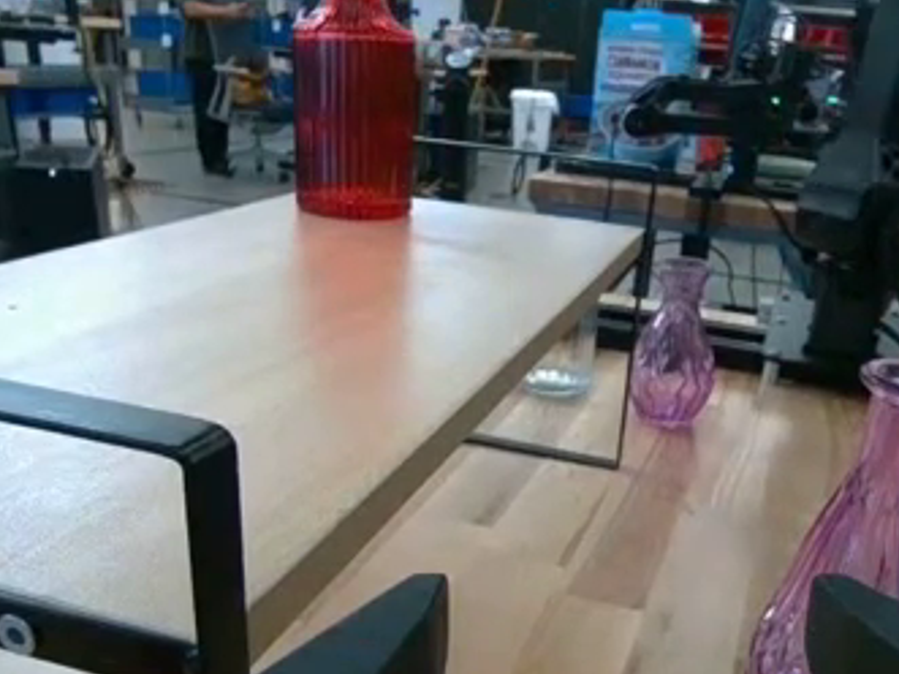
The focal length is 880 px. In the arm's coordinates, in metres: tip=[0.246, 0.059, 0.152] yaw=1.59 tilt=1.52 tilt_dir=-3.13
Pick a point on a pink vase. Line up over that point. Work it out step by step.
Pink vase: at (865, 544)
Spot straight below the gripper: below the picture
Offset right in the picture ≈ 0.099 m
Offset up in the picture ≈ 0.171 m
Picture right, in the arm's axes = (cos(yaw), sin(yaw)) = (cos(1.59), sin(1.59)) = (-0.019, 1.000)
Picture up, in the arm's axes = (-sin(yaw), cos(yaw)) = (-1.000, -0.019)
Move = offset right × picture right + offset up × picture up = 0.099 × (-0.019, 1.000) + 0.171 × (-1.000, -0.019) = (-0.173, 0.096) m
Goal = tip + move = (0.246, 0.059) + (-0.173, 0.096) = (0.073, 0.155) m
Length of the move = √((-0.173)² + 0.096²) = 0.198 m
Lined up to begin with (within 0.02 m)? 0.198 ≥ 0.02, so no
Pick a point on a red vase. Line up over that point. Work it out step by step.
Red vase: at (351, 42)
Spot straight below the gripper: below the picture
Offset right in the picture ≈ -0.112 m
Offset up in the picture ≈ 0.359 m
Picture right, in the arm's axes = (cos(yaw), sin(yaw)) = (cos(1.59), sin(1.59)) = (-0.019, 1.000)
Picture up, in the arm's axes = (-sin(yaw), cos(yaw)) = (-1.000, -0.019)
Move = offset right × picture right + offset up × picture up = -0.112 × (-0.019, 1.000) + 0.359 × (-1.000, -0.019) = (-0.357, -0.119) m
Goal = tip + move = (0.246, 0.059) + (-0.357, -0.119) = (-0.111, -0.060) m
Length of the move = √((-0.357)² + (-0.119)²) = 0.376 m
Lined up to begin with (within 0.02 m)? 0.376 ≥ 0.02, so no
